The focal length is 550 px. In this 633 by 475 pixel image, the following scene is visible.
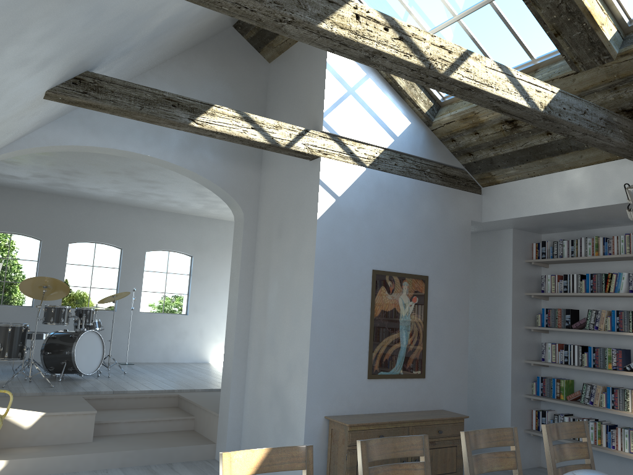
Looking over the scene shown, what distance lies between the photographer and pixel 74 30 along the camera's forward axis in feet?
10.2

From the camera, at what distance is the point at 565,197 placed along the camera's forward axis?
5.41 meters

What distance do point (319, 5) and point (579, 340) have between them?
16.7ft

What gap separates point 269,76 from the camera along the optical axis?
6.39 metres

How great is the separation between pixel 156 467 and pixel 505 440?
3.68 m

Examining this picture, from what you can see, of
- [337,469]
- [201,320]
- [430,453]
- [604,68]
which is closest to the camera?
[604,68]

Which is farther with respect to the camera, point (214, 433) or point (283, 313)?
point (214, 433)

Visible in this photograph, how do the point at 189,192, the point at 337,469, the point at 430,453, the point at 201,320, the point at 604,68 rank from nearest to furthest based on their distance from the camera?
the point at 604,68
the point at 337,469
the point at 430,453
the point at 189,192
the point at 201,320

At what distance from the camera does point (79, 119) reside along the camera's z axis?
17.2 ft

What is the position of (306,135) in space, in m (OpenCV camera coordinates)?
(-0.10, -0.95, 5.11)

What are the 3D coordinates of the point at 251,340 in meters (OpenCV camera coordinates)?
(-0.71, 1.11, 5.94)

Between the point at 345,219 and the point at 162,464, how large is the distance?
314cm

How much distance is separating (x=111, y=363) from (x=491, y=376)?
6745 mm

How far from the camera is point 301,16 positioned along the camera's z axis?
2.79m

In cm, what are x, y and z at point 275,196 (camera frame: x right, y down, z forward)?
(-44, -44, 587)

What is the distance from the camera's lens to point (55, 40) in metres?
3.07

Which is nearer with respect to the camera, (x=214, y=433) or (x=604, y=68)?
(x=604, y=68)

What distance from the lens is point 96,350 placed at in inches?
312

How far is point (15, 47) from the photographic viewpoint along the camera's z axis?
9.19 feet

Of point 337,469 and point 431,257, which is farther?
point 431,257

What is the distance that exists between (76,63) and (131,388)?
4710mm

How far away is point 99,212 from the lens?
10.2 metres

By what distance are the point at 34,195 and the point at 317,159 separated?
6.65 metres
